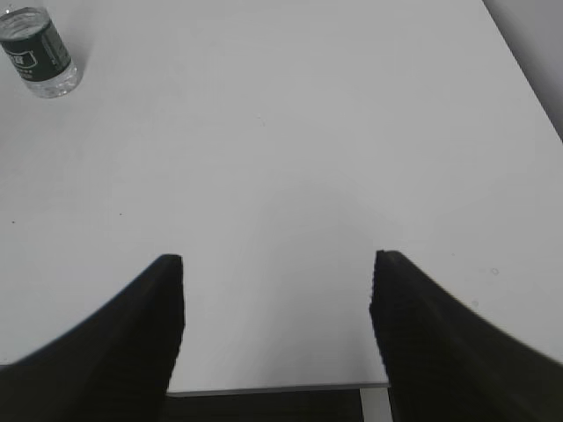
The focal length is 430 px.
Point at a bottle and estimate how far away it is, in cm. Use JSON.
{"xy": [30, 39], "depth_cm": 43.3}
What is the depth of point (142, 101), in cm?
49.7
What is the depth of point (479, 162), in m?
0.446
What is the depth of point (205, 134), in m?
0.467
